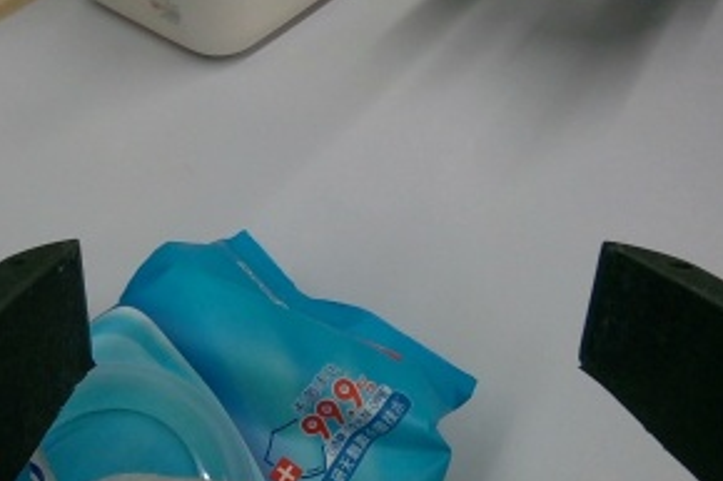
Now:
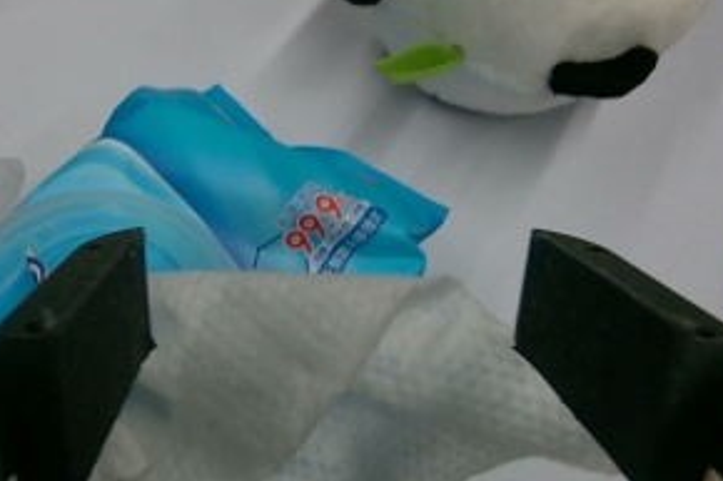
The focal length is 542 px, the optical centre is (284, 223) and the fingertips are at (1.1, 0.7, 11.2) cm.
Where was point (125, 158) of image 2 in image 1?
[143, 328]
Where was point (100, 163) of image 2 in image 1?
[118, 333]
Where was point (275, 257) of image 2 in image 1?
[290, 442]
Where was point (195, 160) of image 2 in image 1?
[214, 333]
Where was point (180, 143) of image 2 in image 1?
[200, 314]
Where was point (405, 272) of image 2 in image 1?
[426, 471]
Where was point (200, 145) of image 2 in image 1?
[220, 317]
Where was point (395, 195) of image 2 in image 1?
[419, 368]
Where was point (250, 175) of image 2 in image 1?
[269, 352]
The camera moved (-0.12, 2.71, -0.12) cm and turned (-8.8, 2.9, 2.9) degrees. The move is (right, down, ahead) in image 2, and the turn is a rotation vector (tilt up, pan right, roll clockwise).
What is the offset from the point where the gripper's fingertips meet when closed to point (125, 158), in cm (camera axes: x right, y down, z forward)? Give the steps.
Same point in image 1: (143, 328)
Lens distortion: small
Without the rotation = (143, 328) rotated by (8.8, -2.9, -2.9) degrees = (120, 252)
Parallax in y = 252 - 158 = 94 px
Pixels from centre = 252 - 223 = 29 px
Depth = (focal length * move down - pixels from centre * move ahead) / parallax = (542 * 2.71 - 29 * (-0.12)) / 94 = (1468.82 - (-3.48)) / 94 = 1472.3 / 94 = 15.7 cm
Right of the camera = (x - centre x) * depth / focal length = (125 - 284) * 15.7 / 542 = -4.6 cm
Down from the camera = (y - centre y) * depth / focal length = (158 - 223) * 15.7 / 542 = -1.9 cm
From the fingertips = (right, down, depth) - fingertips = (-4.6, -1.9, 15.7) - (1.1, 0.7, 11.2) = (-5.7, -2.6, 4.5) cm
Would the fingertips close on that exact spot? no
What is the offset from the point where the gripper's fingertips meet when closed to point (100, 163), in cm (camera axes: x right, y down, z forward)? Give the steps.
Same point in image 1: (118, 333)
Lens distortion: small
Without the rotation = (118, 333) rotated by (8.8, -2.9, -2.9) degrees = (95, 258)
Parallax in y = 258 - 163 = 95 px
Pixels from centre = 258 - 223 = 35 px
Depth = (focal length * move down - pixels from centre * move ahead) / parallax = (542 * 2.71 - 35 * (-0.12)) / 95 = (1468.82 - (-4.2)) / 95 = 1473.02 / 95 = 15.5 cm
Right of the camera = (x - centre x) * depth / focal length = (100 - 284) * 15.5 / 542 = -5.3 cm
Down from the camera = (y - centre y) * depth / focal length = (163 - 223) * 15.5 / 542 = -1.7 cm
From the fingertips = (right, down, depth) - fingertips = (-5.3, -1.7, 15.5) - (1.1, 0.7, 11.2) = (-6.4, -2.4, 4.3) cm
Would the fingertips close on that exact spot? no
